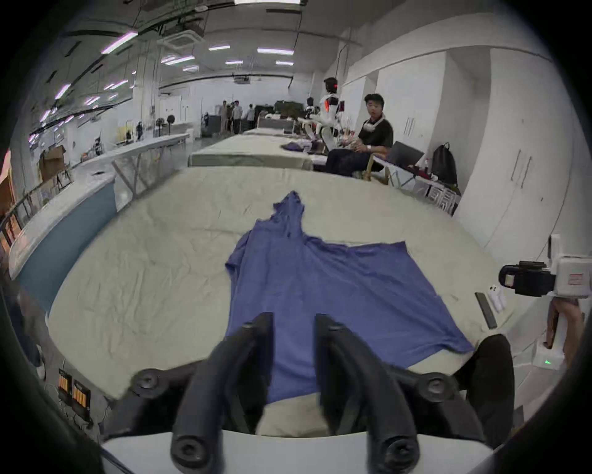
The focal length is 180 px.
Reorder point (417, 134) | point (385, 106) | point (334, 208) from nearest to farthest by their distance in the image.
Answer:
point (334, 208) < point (417, 134) < point (385, 106)

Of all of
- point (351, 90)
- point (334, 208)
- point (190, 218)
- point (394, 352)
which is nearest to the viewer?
point (394, 352)

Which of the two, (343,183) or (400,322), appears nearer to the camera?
(400,322)

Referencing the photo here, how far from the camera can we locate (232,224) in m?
0.53

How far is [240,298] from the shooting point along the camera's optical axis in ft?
1.07

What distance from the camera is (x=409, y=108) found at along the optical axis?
5.356 ft

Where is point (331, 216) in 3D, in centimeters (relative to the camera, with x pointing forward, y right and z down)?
(65.2, 13.3, -8.2)

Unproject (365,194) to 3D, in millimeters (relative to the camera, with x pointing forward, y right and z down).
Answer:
(916, 389, -242)

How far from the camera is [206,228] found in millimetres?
487

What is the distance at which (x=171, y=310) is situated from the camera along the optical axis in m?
0.27

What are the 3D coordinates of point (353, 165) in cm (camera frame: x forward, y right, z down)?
(160.5, 57.5, -73.1)

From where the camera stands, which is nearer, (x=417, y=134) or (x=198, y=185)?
(x=198, y=185)

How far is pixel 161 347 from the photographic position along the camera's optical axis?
210mm

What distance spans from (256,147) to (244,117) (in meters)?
5.87

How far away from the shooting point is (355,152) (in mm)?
1616

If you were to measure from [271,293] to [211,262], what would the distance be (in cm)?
17.3

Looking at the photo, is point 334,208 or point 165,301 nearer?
point 165,301

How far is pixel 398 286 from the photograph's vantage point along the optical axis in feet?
1.33

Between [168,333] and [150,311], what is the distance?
6.9 cm

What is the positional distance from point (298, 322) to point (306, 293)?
7.4cm

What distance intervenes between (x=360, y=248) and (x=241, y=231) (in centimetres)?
36.2

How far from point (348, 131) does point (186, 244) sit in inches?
142.42

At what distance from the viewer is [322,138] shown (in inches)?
88.00
